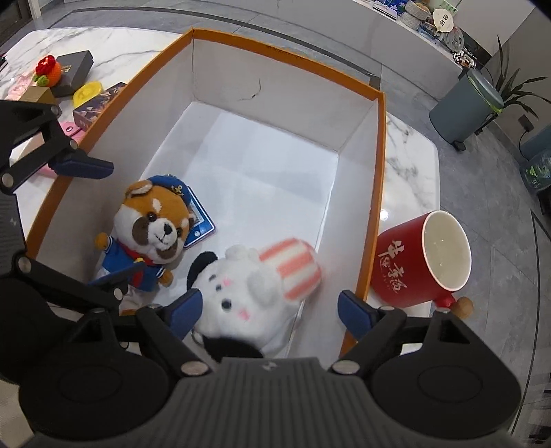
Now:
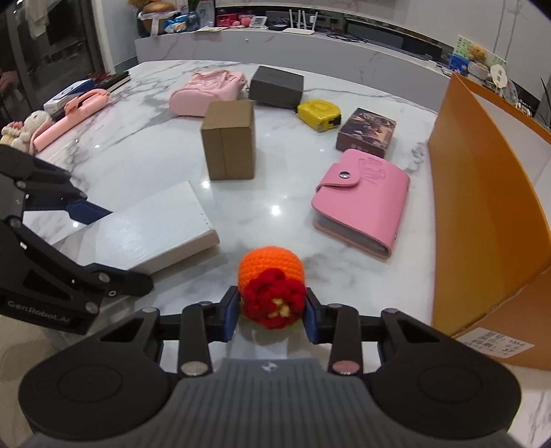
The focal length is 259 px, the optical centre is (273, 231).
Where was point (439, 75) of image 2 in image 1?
[366, 9]
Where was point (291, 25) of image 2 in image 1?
out of view
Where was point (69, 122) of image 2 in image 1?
out of view
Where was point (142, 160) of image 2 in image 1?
out of view
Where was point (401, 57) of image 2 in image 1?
out of view
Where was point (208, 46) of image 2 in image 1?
out of view
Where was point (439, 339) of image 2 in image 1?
on the gripper
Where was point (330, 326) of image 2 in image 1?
on the gripper
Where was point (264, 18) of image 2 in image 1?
out of view
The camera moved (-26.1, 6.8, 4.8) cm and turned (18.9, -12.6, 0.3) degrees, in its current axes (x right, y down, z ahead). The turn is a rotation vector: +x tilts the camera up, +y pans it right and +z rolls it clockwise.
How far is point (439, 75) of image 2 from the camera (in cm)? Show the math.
Match in image 1: (366, 9)
Lens distortion: too large to triangulate
Depth: about 105.7 cm
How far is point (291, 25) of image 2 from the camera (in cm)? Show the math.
Match in image 1: out of view, so can't triangulate
Depth: about 136.9 cm
